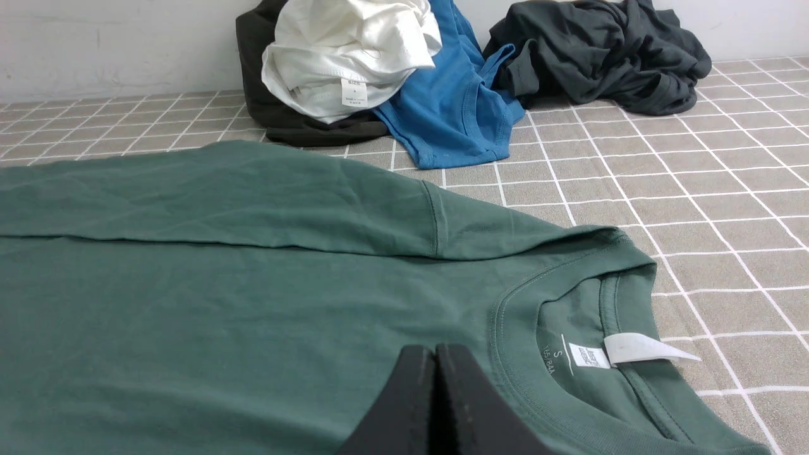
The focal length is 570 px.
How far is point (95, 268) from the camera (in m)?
0.42
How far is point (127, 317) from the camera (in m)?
0.38
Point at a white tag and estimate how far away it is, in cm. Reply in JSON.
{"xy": [630, 346], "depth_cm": 31.1}
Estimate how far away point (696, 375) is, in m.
0.31
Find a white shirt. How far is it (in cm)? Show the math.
Position in the image: (355, 40)
Opposite edges: (263, 61), (432, 61)
Size in the image = 432 - 263 = 169 px
Actual size ≈ 17.7 cm
Depth = focal length × actual size / size in the image = 570 × 17.7 / 169 = 59.7 cm
